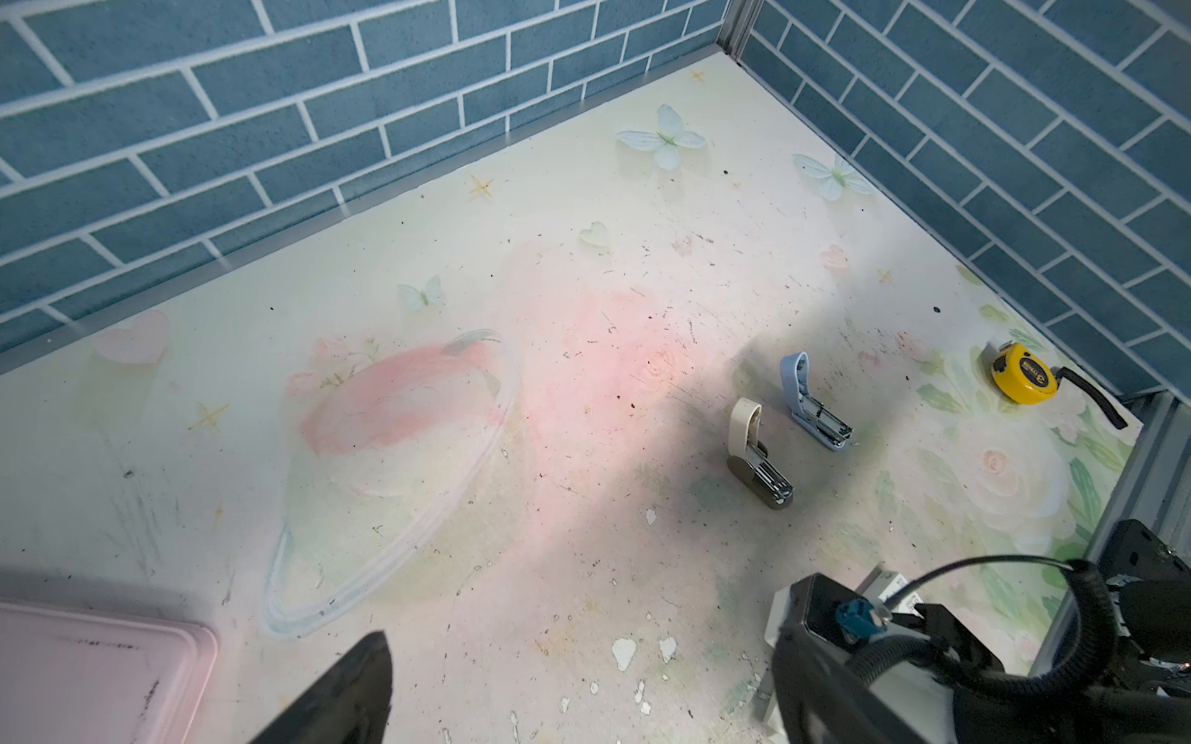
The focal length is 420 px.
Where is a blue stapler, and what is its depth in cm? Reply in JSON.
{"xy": [813, 407], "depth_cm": 40.4}
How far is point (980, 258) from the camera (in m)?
0.579
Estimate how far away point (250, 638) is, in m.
0.290
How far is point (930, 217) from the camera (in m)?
0.599
